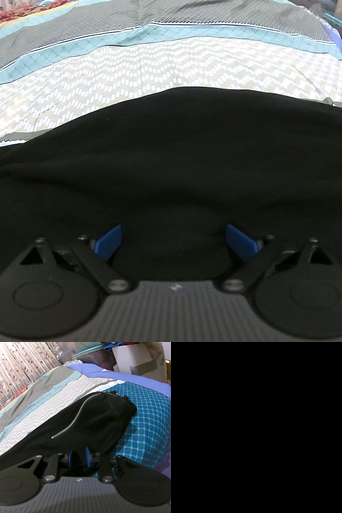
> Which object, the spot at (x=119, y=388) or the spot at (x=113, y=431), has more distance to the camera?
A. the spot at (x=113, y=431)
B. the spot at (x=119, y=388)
B
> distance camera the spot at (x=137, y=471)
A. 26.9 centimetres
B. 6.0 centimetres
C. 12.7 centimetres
B
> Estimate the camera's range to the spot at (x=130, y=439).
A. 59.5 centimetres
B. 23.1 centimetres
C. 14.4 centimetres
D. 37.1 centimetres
C
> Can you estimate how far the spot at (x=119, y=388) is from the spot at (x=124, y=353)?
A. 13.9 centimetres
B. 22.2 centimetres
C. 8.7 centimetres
B
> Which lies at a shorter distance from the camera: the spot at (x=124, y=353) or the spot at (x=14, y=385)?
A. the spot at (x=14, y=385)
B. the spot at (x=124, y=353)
B
